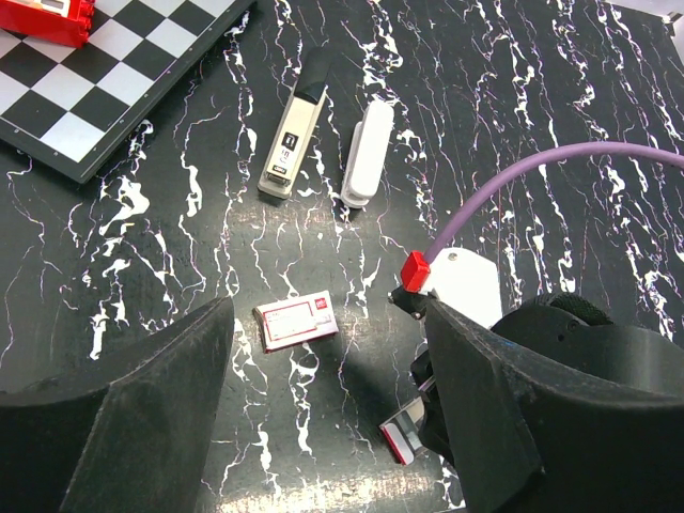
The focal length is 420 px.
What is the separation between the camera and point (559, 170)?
0.546 meters

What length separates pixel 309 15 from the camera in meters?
0.504

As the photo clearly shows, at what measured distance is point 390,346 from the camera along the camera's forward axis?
1.307 ft

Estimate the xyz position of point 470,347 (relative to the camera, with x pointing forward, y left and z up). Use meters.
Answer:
(0.106, -0.035, -0.022)

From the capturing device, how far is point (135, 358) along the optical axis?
0.305ft

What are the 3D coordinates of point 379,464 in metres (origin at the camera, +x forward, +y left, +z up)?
(0.361, -0.040, -0.177)

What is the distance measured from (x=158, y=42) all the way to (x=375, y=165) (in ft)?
0.802

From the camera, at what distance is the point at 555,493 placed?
0.069 metres

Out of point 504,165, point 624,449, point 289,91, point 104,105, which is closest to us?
point 624,449

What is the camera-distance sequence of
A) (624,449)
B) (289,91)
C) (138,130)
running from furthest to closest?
(289,91) > (138,130) > (624,449)

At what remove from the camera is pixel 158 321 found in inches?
13.59

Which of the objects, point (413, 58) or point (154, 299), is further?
point (413, 58)

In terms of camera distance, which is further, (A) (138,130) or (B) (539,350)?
(A) (138,130)

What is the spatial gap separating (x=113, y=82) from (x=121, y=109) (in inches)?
1.14

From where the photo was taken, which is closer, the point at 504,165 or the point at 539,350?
the point at 539,350

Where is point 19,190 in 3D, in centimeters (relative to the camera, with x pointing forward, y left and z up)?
(34.6, 26.3, 5.8)

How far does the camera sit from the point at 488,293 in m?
0.259

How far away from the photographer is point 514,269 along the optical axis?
47.2cm

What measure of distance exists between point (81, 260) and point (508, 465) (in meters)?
0.358

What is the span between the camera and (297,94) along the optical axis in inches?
15.67

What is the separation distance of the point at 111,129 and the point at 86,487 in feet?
1.207

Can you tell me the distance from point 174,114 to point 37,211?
15.1cm

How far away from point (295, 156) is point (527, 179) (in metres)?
0.309
